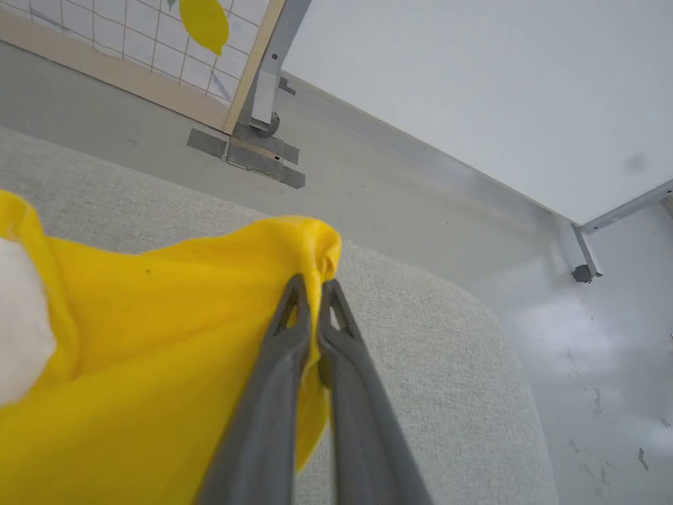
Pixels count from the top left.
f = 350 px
Prompt: How far apart, point to point, are the surface at (90, 145) and the surface at (514, 19)? Answer in a sentence.
Response: It's about 79.1 centimetres.

Prompt: If I'm looking through this camera, how far away is the surface at (514, 19)? Tell me briefly.
Response: About 66.8 centimetres from the camera.

Prompt: Order the surface at (90, 145) and the surface at (420, 63) by distance to the camera: which is closest? Answer in a sentence.
Response: The surface at (90, 145) is closest.

Prompt: Is the surface at (539, 236) or the surface at (441, 325) the nearer one? Answer in a sentence.
Response: The surface at (441, 325) sits closer.

Prompt: Let me check the distance from the surface at (653, 337) to the surface at (441, 325). Answer in a sentence.
Response: They're about 141.0 centimetres apart.

